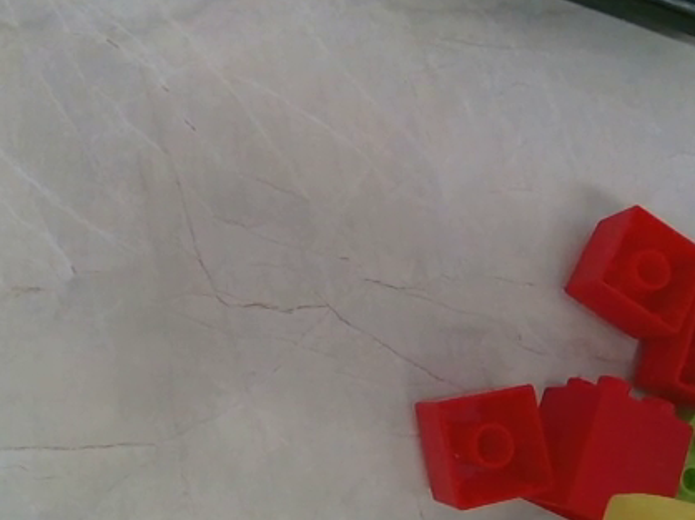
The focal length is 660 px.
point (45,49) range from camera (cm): 21.1
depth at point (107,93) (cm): 21.3
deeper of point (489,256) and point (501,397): point (489,256)
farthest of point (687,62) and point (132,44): point (687,62)
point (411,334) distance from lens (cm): 22.3
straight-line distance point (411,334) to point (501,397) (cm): 3.6
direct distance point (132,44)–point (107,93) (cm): 2.0
